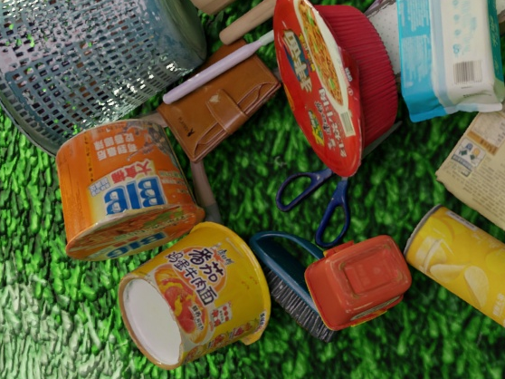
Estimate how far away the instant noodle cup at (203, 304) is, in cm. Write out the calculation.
Edges: (128, 333), (261, 268)
Real size: about 15.6 cm
Apparent size = sqrt((261 - 128)^2 + (333 - 268)^2) = 148 px
Focal length: about 830 px
Depth = focal length * real size / apparent size = 830 * 15.6 / 148 = 87.5 cm
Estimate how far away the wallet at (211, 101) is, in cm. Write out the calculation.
Edges: (176, 138), (261, 59)
Real size: about 13.0 cm
Apparent size = sqrt((261 - 176)^2 + (138 - 59)^2) = 116 px
Depth = focal length * real size / apparent size = 830 * 13.0 / 116 = 93.0 cm
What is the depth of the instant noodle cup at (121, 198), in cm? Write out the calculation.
Edges: (65, 249), (204, 210)
Real size: about 15.7 cm
Apparent size = sqrt((204 - 65)^2 + (249 - 210)^2) = 144 px
Depth = focal length * real size / apparent size = 830 * 15.7 / 144 = 90.5 cm
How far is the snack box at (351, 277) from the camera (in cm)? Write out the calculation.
Edges: (313, 300), (406, 263)
Real size: about 10.0 cm
Apparent size = sqrt((406 - 313)^2 + (300 - 263)^2) = 100 px
Depth = focal length * real size / apparent size = 830 * 10.0 / 100 = 83.0 cm
